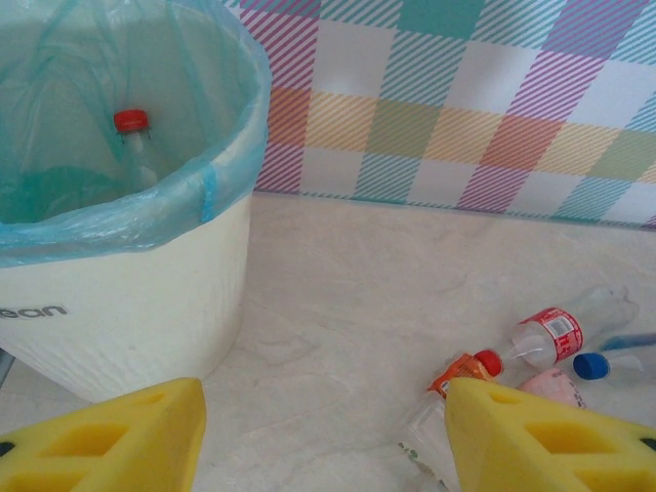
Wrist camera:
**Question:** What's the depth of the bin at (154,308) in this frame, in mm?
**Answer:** 260 mm

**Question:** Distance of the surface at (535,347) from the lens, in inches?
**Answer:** 17.9 in

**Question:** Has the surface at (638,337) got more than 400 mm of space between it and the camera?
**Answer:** yes

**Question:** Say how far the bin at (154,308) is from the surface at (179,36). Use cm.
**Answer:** 22.5 cm

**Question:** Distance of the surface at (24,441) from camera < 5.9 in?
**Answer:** yes

